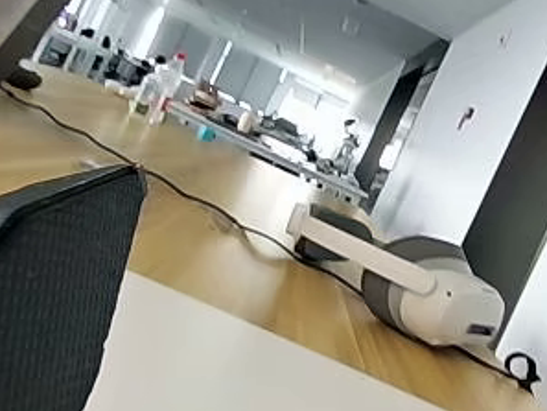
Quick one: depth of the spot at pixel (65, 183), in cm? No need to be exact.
9 cm
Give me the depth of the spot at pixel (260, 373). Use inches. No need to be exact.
15 in
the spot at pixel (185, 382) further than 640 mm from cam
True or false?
false
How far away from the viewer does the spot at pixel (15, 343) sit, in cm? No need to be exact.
7 cm
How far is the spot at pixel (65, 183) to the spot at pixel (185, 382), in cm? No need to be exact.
26 cm
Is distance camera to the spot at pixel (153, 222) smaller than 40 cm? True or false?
false
